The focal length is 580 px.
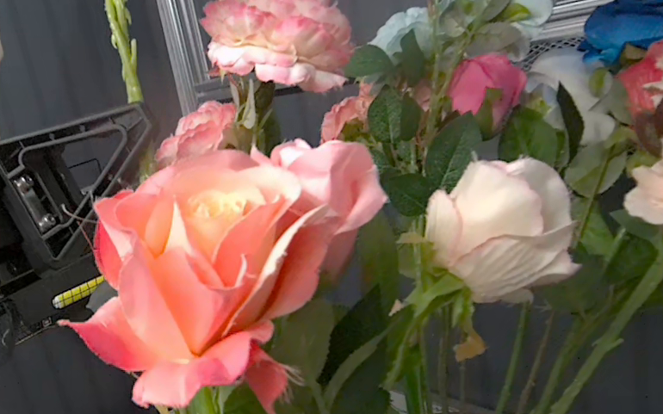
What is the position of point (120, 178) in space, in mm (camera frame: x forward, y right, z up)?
(257, -97, 13)

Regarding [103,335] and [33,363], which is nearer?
[103,335]

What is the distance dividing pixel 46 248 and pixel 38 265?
0.037 feet

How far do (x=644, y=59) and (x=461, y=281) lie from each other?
0.231 metres

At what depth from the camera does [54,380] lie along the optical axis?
0.824 m

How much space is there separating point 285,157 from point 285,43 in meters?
0.085

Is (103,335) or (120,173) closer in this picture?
(103,335)

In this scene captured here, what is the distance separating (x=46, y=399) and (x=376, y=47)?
2.271 feet

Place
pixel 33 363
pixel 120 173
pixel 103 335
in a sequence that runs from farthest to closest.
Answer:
pixel 33 363 → pixel 120 173 → pixel 103 335

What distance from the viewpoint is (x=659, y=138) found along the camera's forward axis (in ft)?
1.322

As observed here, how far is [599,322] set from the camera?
17.24 inches

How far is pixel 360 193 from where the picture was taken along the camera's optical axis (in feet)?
0.741

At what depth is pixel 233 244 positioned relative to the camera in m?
0.168

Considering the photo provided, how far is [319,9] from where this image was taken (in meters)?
0.290

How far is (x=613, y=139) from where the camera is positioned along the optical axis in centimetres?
47.6

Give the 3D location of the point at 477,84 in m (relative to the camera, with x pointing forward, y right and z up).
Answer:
(0.493, 0.097, 0.082)

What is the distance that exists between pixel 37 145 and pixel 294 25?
0.429 feet

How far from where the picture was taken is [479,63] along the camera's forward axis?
0.498 meters

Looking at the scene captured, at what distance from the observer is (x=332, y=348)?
257 millimetres

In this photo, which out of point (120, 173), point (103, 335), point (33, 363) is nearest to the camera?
point (103, 335)

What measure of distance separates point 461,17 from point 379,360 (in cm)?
29.8

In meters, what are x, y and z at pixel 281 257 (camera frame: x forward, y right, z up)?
(0.174, -0.015, -0.014)
